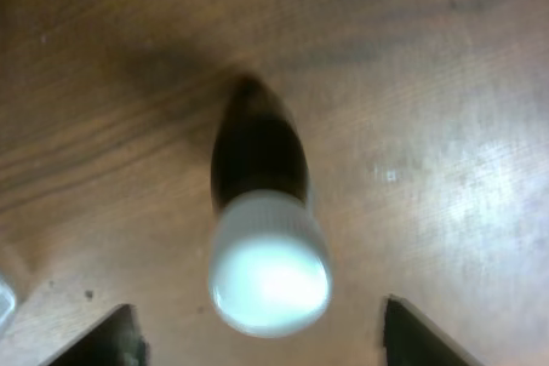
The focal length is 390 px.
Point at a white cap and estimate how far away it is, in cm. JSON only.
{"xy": [269, 269], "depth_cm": 8.9}
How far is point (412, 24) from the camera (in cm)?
17.1
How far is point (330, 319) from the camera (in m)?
0.24
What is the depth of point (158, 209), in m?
0.21
